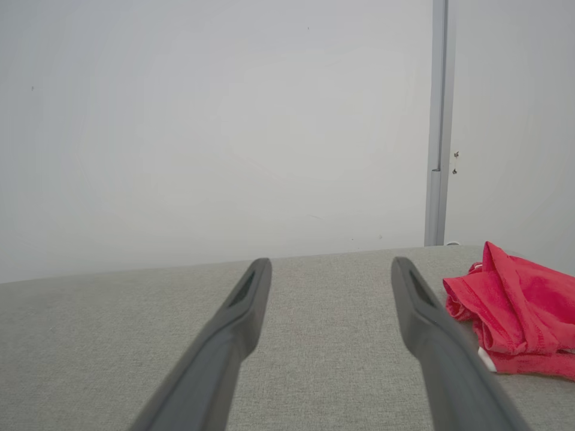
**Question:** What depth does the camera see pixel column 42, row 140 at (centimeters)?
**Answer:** About 65.7 centimeters

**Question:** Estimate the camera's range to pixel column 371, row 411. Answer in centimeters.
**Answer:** About 22.6 centimeters

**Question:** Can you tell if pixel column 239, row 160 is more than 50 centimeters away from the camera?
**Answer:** Yes

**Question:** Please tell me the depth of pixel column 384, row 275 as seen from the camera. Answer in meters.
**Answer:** About 0.400 meters

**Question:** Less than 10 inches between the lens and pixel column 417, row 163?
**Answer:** No

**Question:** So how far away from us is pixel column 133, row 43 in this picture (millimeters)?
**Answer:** About 573 millimeters

